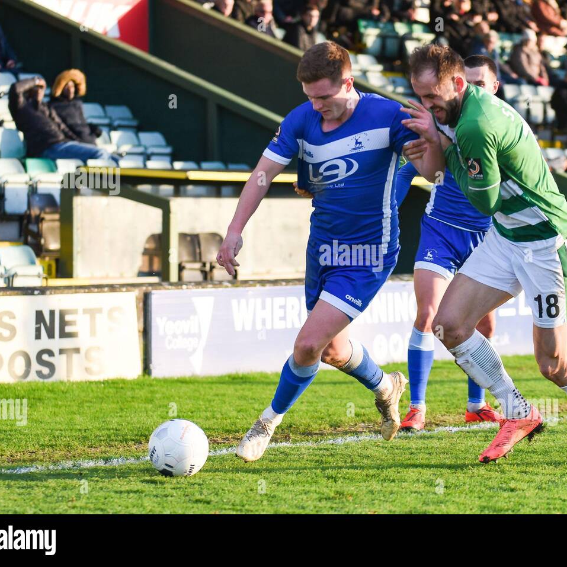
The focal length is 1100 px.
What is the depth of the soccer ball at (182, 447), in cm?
557.0
